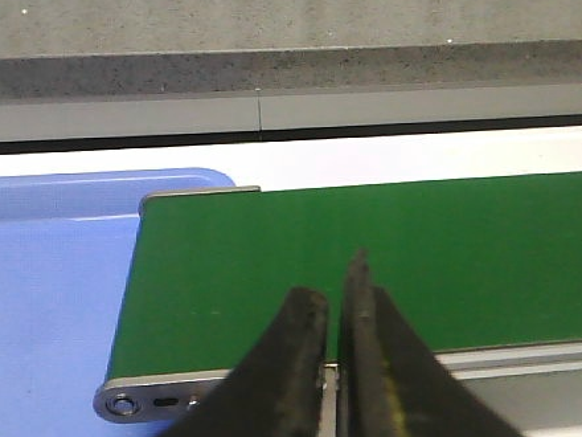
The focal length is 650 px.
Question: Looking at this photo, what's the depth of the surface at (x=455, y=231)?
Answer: Around 40.3 centimetres.

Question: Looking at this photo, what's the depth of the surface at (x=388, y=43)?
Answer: Around 57.5 centimetres.

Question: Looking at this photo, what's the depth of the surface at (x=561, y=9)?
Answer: Around 62.3 centimetres.

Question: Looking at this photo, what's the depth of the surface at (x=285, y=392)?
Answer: Around 8.1 centimetres.

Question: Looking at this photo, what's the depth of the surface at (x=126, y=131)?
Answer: Around 62.7 centimetres.

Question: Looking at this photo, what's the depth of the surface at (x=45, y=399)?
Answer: Around 39.8 centimetres.

